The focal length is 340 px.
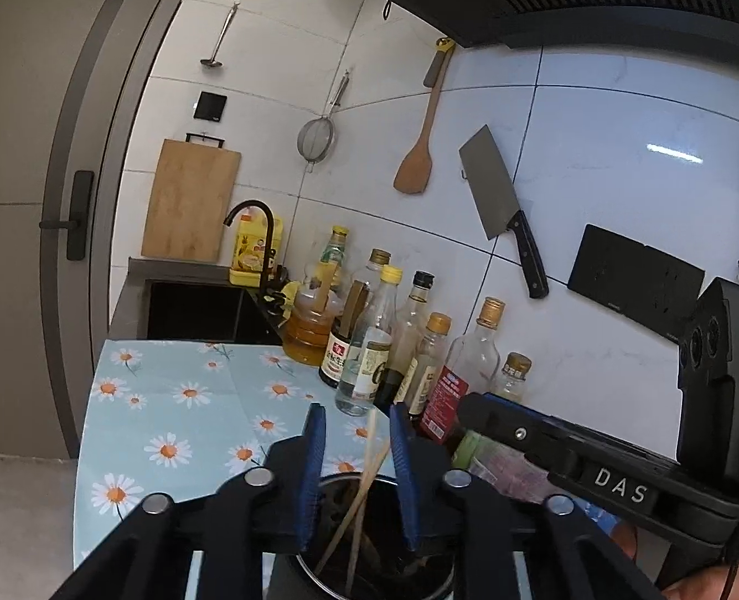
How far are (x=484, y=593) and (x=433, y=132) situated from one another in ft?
2.278

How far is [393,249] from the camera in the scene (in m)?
0.688

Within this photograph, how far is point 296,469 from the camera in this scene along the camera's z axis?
82mm

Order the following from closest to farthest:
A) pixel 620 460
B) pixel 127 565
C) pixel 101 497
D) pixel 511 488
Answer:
pixel 127 565, pixel 620 460, pixel 101 497, pixel 511 488

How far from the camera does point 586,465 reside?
0.301ft

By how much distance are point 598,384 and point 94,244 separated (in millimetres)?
1244

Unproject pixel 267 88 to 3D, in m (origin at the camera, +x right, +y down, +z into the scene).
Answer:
(-0.316, -0.680, 0.903)

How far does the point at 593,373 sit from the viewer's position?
0.351 metres

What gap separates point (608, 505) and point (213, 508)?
120mm

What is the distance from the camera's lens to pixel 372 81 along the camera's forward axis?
2.632 ft

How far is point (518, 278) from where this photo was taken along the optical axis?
0.454m

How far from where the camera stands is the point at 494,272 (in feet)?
1.608

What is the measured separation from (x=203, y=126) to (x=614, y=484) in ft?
3.710

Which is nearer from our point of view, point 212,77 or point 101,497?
point 101,497

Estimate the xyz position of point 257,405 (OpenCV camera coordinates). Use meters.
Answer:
(-0.173, 0.161, 0.490)

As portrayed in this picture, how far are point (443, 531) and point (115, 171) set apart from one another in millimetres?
1126

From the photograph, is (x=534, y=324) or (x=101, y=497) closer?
(x=101, y=497)

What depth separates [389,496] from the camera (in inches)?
7.82

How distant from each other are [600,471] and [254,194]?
1117 millimetres

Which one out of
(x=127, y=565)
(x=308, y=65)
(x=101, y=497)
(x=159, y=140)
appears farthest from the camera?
(x=308, y=65)

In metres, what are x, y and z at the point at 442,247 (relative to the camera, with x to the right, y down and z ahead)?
(0.125, -0.092, 0.579)

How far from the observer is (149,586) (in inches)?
1.40
